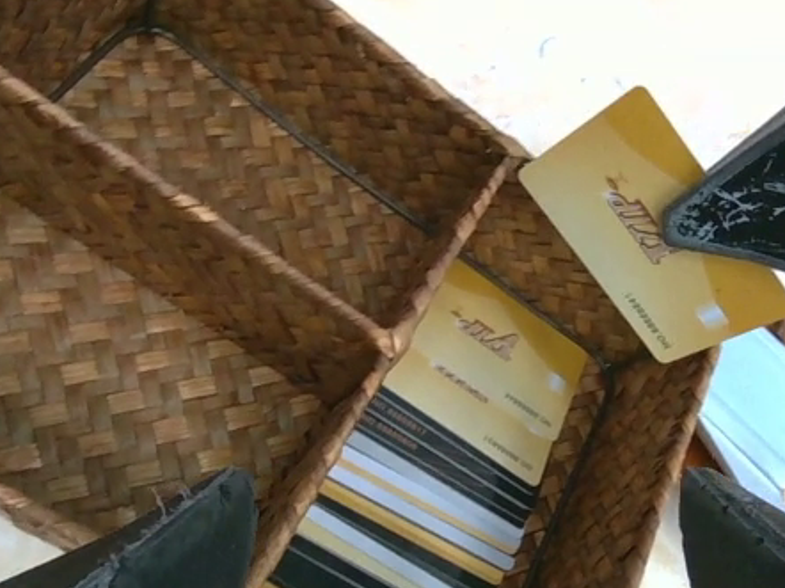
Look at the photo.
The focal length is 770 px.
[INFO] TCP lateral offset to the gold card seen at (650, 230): 6 cm to the right
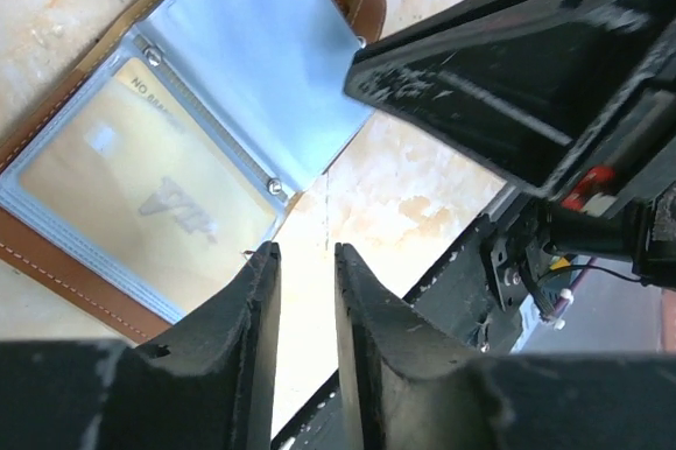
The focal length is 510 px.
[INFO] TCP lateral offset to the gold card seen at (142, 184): 5 cm to the left
